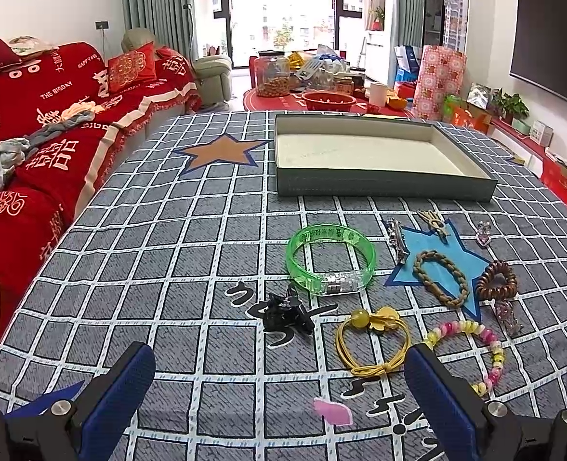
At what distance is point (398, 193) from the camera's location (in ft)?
1.08

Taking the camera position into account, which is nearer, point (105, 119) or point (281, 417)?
point (281, 417)

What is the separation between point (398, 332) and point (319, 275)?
0.08m

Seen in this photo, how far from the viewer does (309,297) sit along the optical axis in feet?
0.72

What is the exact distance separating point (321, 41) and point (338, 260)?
5.00 meters

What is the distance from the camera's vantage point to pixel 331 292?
219 millimetres

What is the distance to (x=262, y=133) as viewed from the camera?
50.1 cm

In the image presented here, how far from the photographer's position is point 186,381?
0.537 ft

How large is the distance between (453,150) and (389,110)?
79.8 cm

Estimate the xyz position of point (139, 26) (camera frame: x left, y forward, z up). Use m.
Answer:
(1.630, 2.558, 2.425)

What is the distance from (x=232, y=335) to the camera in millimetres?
192

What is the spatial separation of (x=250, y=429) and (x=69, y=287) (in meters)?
0.22

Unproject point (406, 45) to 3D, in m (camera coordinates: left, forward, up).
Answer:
(-1.445, 2.819, 2.233)

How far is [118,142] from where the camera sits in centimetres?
110.3

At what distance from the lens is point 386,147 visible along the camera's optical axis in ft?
1.48

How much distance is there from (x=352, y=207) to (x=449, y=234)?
0.11 metres

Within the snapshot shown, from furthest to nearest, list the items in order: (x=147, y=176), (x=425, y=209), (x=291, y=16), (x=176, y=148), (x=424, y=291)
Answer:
(x=291, y=16)
(x=176, y=148)
(x=147, y=176)
(x=425, y=209)
(x=424, y=291)

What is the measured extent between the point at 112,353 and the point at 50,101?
5.993 ft

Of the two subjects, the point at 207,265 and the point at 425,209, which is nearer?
the point at 207,265

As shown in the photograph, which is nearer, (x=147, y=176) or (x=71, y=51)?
(x=147, y=176)

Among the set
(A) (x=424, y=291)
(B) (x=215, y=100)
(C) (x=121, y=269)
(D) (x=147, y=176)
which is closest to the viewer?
(A) (x=424, y=291)

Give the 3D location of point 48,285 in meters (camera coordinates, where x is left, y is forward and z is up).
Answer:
(0.233, 0.224, -0.048)

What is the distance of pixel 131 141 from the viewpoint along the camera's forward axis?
1.22m
